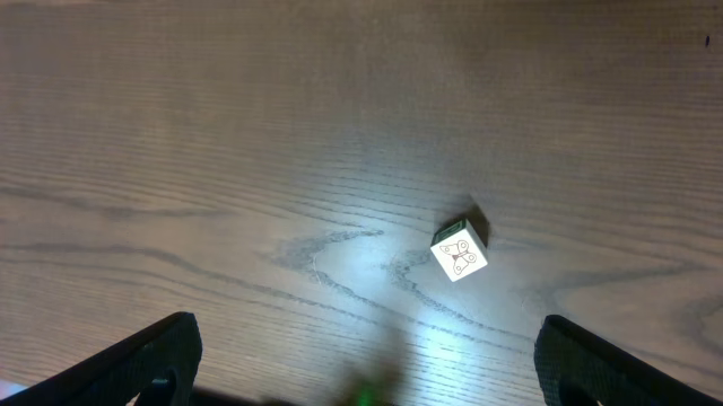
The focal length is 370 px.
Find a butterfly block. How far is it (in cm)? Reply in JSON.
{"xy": [458, 247], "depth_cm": 25.9}
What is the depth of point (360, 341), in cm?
33.1
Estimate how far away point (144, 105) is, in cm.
33.6
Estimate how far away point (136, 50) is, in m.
0.327
